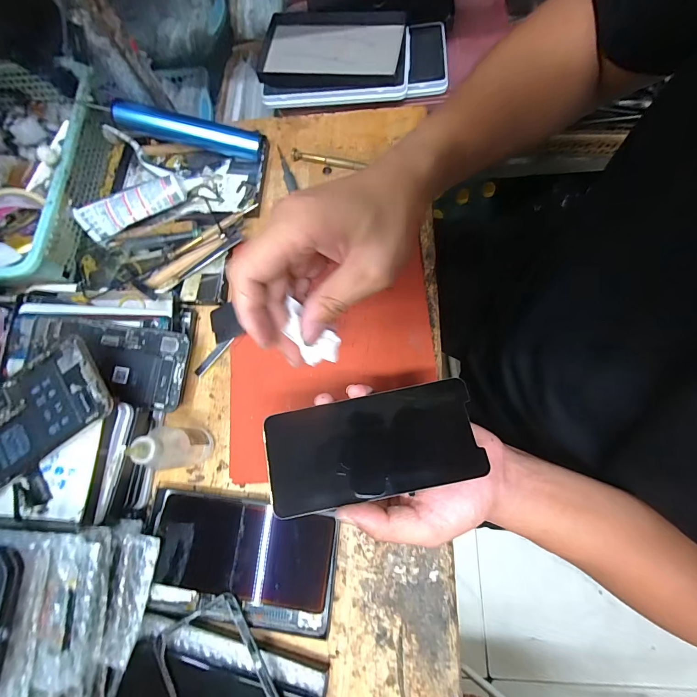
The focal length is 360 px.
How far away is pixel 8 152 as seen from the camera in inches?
16.66

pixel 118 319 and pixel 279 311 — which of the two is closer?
pixel 279 311

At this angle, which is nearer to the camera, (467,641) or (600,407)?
(600,407)

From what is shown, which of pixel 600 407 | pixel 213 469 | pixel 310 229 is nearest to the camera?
pixel 310 229

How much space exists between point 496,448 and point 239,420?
232 millimetres

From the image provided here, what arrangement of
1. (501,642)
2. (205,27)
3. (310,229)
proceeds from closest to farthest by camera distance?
(310,229) → (205,27) → (501,642)

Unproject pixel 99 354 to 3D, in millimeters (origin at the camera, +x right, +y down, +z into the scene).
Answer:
(-239, 6, 345)

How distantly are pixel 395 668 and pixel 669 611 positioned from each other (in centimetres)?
21.0

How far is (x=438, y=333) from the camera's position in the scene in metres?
0.358

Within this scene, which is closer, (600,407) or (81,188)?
(600,407)

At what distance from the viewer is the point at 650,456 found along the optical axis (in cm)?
25.8

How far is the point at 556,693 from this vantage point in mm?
812

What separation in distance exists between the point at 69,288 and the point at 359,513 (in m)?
0.373

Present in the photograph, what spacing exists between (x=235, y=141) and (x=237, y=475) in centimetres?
35.5

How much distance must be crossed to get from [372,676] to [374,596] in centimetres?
5.7

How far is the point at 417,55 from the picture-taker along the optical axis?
44.8cm

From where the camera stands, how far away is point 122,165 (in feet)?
1.448

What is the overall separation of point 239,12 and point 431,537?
77.2cm

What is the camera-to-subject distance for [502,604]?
2.900 ft

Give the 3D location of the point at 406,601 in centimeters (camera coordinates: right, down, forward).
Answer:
(4.9, 21.3, 30.2)

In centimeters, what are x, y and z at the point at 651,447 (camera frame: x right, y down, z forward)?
(21.5, 7.0, 25.5)

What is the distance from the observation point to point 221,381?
0.367 metres

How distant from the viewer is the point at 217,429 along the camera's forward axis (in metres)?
0.353
